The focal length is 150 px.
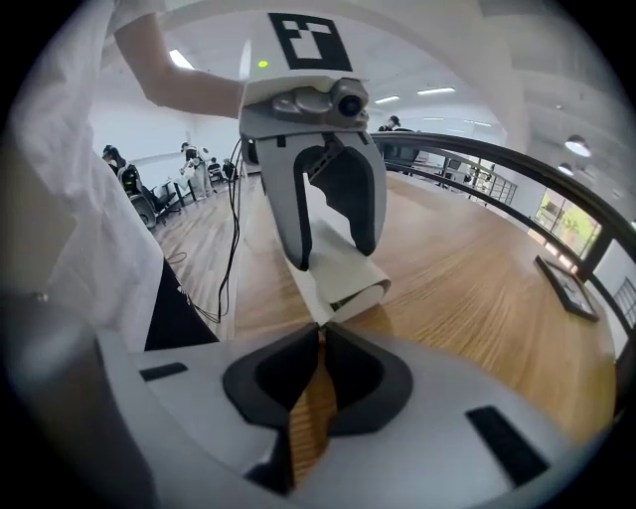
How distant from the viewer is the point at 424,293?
132 millimetres

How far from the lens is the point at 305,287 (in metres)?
0.136

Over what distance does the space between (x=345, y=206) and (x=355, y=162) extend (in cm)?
4.6

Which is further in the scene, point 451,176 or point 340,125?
point 451,176

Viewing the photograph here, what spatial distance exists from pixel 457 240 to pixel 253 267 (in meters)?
0.324

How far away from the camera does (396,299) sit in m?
0.130

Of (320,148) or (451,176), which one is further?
(451,176)

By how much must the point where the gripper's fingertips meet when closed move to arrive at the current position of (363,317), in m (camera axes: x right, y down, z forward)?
(0.043, 0.006, 0.014)

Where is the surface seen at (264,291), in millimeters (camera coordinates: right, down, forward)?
(-57, 43, 142)

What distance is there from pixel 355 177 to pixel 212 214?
295.4 cm

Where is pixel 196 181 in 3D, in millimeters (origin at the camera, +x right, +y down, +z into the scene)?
(-3405, -1848, 3147)

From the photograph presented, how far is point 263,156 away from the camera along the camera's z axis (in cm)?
8.3

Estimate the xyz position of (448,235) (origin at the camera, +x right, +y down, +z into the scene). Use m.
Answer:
(0.229, -0.026, 0.222)

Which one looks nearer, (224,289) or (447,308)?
(447,308)

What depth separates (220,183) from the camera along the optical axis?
382.4cm

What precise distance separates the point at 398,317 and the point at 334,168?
152mm

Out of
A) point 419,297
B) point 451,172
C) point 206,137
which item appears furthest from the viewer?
point 206,137

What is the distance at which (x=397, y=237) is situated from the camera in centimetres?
21.8

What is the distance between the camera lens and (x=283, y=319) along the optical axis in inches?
4.66

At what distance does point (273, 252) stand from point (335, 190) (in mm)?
111

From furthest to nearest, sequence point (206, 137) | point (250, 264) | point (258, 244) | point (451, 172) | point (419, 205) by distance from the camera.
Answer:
point (206, 137) > point (451, 172) > point (419, 205) > point (258, 244) > point (250, 264)

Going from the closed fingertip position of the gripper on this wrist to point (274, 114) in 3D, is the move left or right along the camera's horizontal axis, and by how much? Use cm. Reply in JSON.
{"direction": "left", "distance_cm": 2.3}

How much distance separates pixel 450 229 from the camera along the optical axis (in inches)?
9.48

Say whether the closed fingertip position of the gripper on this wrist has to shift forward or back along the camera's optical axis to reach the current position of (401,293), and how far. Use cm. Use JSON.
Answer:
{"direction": "forward", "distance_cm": 2.8}

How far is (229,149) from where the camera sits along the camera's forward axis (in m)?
3.492

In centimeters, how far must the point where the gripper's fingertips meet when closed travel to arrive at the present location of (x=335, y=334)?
2.2

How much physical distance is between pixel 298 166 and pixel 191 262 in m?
1.780
